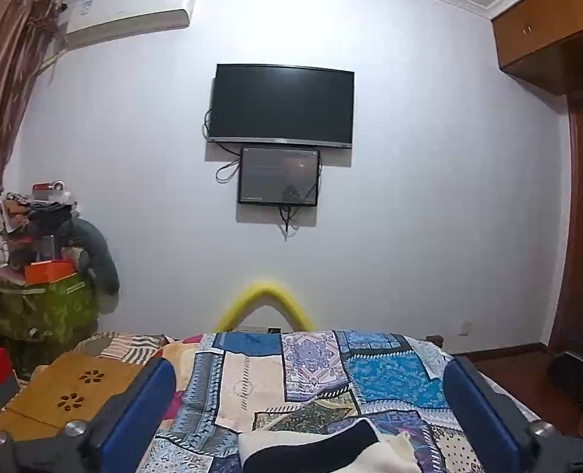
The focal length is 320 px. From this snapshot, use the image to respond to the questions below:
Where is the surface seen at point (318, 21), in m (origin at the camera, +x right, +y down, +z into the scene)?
(0.140, -1.279, 1.609)

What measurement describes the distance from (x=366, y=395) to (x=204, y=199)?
51.75 inches

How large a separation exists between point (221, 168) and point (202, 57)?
0.682 m

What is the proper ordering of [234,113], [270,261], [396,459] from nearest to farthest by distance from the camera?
[396,459]
[234,113]
[270,261]

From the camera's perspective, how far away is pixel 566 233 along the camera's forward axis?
178.0 cm

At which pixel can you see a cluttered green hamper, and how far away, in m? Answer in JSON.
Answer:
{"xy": [40, 298], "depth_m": 1.170}

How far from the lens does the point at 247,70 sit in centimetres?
154.3

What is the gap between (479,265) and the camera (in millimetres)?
1820

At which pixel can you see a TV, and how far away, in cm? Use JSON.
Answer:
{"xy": [280, 106], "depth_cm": 157.3}

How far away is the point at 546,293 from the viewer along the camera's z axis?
189.8cm

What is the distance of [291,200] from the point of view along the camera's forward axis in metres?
1.615

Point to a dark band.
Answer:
(308, 459)

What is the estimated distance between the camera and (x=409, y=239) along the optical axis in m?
1.763

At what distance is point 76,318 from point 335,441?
152.8 cm

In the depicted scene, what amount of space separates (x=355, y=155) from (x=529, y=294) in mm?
1633

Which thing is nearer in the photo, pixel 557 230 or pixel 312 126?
pixel 312 126

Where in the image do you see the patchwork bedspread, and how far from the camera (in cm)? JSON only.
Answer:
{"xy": [309, 382], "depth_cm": 78.0}

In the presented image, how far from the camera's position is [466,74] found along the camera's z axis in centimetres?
169.5

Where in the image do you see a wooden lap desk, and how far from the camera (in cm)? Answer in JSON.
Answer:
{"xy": [67, 392], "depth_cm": 62.6}

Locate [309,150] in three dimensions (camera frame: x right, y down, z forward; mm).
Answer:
(90, -438, 1602)

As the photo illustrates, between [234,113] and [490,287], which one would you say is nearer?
[234,113]

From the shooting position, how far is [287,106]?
157.5 cm
